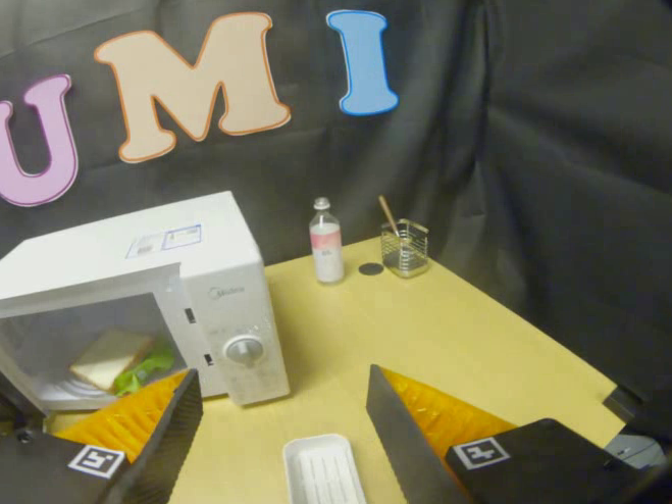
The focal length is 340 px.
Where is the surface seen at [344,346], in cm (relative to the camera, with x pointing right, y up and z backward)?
(1.7, -17.0, -50.6)

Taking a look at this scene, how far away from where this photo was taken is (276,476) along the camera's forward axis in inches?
11.17

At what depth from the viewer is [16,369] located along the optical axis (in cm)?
26.7

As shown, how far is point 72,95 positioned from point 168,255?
506 mm

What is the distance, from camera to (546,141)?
69.2 cm

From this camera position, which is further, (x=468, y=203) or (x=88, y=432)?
(x=468, y=203)

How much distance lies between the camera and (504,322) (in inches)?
19.93

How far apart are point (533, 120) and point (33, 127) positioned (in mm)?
1201

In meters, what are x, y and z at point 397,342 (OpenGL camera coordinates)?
(0.102, -0.163, -0.505)

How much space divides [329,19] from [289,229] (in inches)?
22.40

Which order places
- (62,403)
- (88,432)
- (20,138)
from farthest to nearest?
(20,138) > (62,403) > (88,432)

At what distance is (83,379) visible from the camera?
0.327 meters

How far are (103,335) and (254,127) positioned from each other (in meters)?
0.532

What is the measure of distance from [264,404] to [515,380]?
1.166 ft

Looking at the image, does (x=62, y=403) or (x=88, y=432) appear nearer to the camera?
(x=88, y=432)

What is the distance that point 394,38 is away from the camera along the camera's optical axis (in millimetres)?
629

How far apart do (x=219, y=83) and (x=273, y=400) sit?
0.642m

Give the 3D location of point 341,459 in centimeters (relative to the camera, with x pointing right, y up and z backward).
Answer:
(1.9, -26.2, -30.0)

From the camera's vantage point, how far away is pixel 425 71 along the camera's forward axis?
0.696m

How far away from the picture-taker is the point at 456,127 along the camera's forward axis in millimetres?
815

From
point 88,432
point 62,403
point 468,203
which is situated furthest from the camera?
point 468,203

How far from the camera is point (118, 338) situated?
397 mm

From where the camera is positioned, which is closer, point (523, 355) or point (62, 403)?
point (62, 403)
